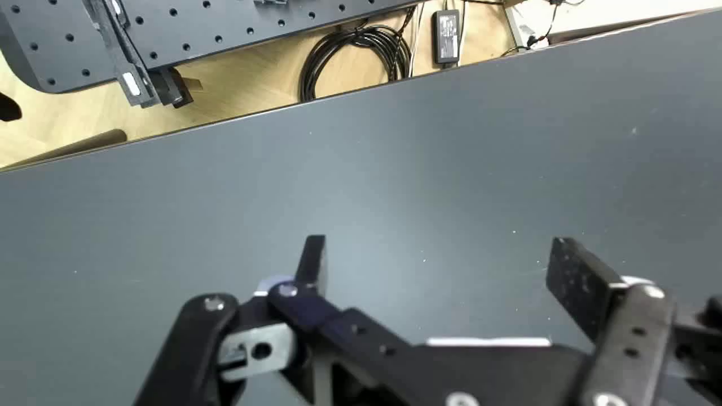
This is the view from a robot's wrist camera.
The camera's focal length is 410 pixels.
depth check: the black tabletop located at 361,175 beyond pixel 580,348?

nope

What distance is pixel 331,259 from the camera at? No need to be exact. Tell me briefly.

Looks like 48cm.

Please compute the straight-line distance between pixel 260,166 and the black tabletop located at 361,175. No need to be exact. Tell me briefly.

About 11cm, straight-line.

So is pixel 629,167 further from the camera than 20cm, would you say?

yep

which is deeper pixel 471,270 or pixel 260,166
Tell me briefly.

Pixel 471,270.

